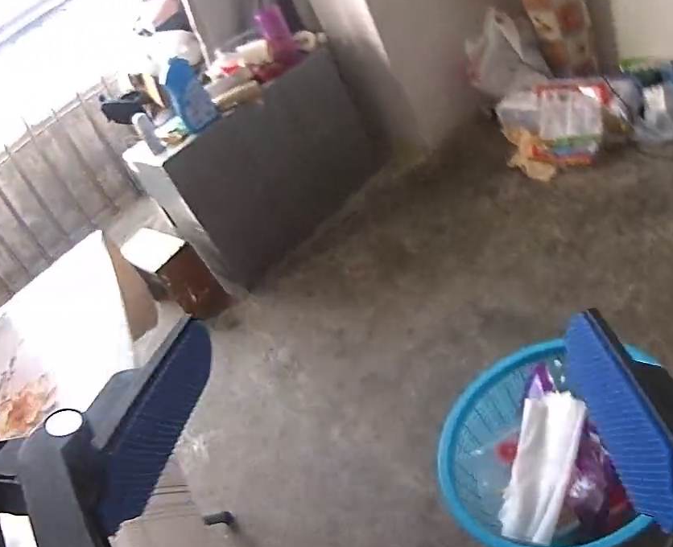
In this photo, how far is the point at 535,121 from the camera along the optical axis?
111.2cm

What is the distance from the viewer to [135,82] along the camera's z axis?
1648 millimetres

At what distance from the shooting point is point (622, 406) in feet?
0.275

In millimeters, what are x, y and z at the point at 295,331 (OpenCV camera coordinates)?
(-91, 127, 1078)

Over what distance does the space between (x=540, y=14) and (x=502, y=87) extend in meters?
0.244

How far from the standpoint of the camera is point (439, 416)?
771 millimetres

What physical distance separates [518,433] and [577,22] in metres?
1.194

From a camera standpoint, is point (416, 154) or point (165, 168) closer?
point (165, 168)

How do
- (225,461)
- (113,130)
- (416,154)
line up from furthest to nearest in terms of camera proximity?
(113,130), (416,154), (225,461)

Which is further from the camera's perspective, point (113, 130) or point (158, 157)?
point (113, 130)

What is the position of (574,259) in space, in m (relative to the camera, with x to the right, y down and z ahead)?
(0.449, -0.016, 0.863)

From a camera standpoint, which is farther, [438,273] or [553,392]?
[438,273]

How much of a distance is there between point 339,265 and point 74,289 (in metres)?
0.702

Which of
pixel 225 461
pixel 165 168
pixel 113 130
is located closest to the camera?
pixel 225 461

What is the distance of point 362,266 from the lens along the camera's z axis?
1.137 meters

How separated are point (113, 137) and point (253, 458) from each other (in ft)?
6.261

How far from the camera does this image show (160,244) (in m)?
1.263

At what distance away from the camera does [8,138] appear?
1925mm

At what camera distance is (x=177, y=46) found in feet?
4.692

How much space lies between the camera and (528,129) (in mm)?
1136

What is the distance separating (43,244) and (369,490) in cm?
216.9

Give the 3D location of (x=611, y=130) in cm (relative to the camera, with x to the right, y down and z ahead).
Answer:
(64.3, -31.9, 99.3)

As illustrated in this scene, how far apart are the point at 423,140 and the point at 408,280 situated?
1.703ft
